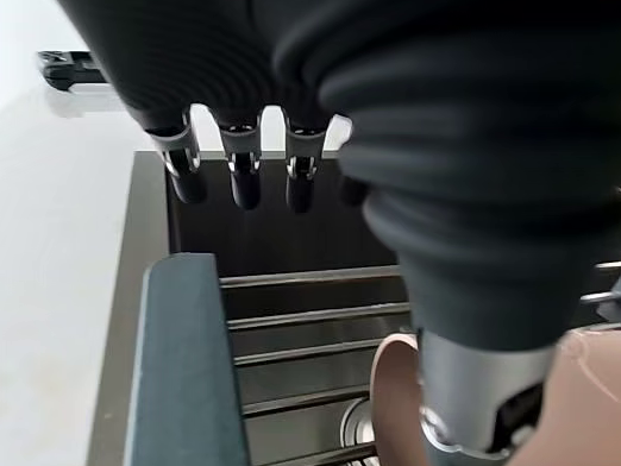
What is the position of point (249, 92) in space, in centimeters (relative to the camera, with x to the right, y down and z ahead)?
(-1.4, -3.2, 9.0)

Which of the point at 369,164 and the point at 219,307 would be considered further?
the point at 219,307

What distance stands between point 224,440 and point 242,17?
0.234ft

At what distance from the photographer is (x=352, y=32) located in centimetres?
5.4

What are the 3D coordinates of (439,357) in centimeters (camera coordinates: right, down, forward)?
(2.5, 2.4, 7.0)

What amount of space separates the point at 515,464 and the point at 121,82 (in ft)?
0.51

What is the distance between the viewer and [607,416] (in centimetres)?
12.1

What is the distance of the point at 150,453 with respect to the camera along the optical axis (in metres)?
0.06

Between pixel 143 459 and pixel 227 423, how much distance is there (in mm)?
15

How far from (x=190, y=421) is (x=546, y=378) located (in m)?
0.07

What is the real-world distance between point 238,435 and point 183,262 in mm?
61

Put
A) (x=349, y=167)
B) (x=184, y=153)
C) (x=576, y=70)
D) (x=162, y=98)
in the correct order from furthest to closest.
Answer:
(x=184, y=153), (x=162, y=98), (x=349, y=167), (x=576, y=70)

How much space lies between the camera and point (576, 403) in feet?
0.40

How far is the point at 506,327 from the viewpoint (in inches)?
2.42

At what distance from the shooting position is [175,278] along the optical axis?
0.10 m

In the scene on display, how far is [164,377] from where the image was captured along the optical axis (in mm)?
75

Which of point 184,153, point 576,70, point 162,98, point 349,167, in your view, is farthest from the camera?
point 184,153

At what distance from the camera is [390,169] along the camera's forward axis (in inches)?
2.32

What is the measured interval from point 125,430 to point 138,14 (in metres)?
0.11

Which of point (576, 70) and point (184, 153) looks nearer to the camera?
point (576, 70)

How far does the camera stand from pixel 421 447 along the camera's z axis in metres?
0.18

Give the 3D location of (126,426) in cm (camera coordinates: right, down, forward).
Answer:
(-5.9, 6.2, 11.2)

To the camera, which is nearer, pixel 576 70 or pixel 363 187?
pixel 576 70
